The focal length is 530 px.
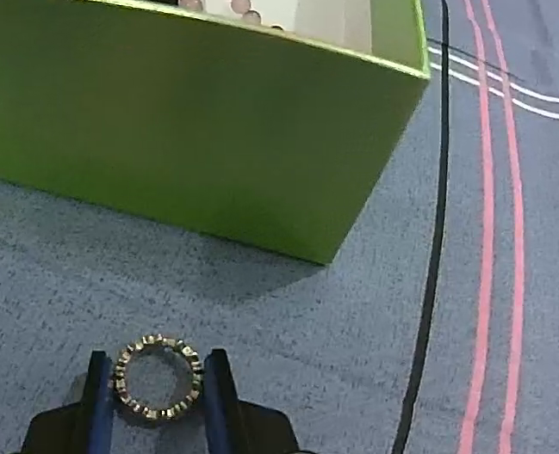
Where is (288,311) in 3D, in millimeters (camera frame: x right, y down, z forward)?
(3, 24, 148)

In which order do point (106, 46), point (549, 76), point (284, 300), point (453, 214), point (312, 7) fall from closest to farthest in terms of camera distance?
1. point (106, 46)
2. point (284, 300)
3. point (453, 214)
4. point (312, 7)
5. point (549, 76)

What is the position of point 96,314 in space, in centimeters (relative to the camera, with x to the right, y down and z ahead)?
(-4.8, 2.3, 13.4)

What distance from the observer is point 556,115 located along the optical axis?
9.66 inches

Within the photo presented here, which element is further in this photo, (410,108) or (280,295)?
(280,295)

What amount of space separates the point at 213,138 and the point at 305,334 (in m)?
0.060

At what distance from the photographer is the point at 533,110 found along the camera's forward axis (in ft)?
0.792

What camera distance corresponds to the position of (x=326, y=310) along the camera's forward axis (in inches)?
5.96

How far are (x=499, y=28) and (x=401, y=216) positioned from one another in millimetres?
182

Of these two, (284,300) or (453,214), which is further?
(453,214)

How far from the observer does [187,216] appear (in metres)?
0.149

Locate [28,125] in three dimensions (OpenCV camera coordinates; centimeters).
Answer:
(-6.5, -2.8, 12.7)

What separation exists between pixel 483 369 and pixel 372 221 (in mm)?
60

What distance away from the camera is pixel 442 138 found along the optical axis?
0.686 feet

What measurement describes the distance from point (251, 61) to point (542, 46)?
263mm

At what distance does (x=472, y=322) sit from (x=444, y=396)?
0.028 m

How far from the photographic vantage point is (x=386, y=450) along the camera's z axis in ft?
0.430

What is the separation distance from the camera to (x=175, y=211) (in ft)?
0.485

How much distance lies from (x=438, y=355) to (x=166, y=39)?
0.115 metres

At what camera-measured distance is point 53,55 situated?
107mm

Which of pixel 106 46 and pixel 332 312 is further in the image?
pixel 332 312

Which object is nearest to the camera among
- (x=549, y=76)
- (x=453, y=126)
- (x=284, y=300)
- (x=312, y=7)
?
(x=284, y=300)

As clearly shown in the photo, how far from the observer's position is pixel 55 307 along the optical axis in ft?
0.432
